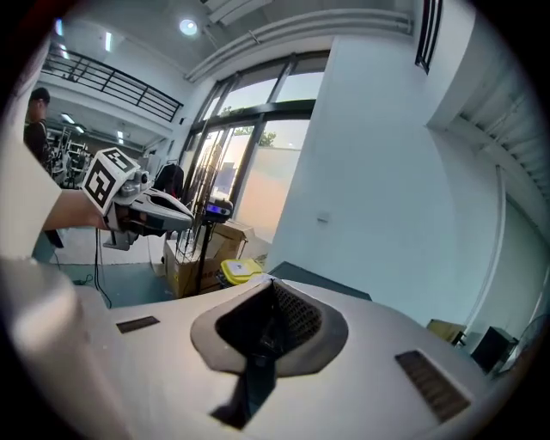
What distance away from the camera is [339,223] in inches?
39.49

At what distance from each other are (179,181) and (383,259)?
3525mm

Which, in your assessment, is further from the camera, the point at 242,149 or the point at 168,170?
the point at 168,170

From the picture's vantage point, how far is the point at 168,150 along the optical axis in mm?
3008

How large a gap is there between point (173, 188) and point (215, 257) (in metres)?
2.037

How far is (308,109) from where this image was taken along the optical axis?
139.3 cm

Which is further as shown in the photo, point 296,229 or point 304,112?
point 304,112

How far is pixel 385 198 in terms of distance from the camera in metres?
0.842

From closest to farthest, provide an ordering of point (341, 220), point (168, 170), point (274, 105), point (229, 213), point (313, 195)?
point (229, 213) < point (341, 220) < point (313, 195) < point (274, 105) < point (168, 170)

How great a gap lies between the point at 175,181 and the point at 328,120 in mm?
2909

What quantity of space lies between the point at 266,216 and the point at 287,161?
0.782 metres

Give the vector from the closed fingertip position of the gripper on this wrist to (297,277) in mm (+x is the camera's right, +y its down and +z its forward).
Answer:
(140, 286, 605)

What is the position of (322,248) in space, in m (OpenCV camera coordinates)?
(0.405, 0.255, 1.050)

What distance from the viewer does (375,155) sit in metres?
0.874

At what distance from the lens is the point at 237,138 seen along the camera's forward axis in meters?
2.041

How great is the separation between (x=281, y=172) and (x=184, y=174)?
259.8cm

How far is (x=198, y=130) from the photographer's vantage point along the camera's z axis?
267.6cm

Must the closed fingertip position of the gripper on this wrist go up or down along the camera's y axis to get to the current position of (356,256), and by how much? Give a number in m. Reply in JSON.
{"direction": "down", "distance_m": 0.250}

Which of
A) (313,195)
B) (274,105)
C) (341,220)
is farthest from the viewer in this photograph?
(274,105)

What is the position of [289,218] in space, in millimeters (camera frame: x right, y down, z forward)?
(132, 0, 1195)

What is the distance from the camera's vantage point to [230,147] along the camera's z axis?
209.8cm

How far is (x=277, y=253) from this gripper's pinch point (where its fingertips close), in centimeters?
115.7

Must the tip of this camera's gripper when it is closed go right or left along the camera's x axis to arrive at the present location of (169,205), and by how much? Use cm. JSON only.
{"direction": "left", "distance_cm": 19.2}

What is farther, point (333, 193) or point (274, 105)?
point (274, 105)

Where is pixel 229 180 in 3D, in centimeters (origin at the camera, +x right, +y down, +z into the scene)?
(-75.4, -63.8, 203.1)

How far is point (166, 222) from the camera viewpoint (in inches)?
6.69

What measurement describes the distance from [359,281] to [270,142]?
2.005 meters
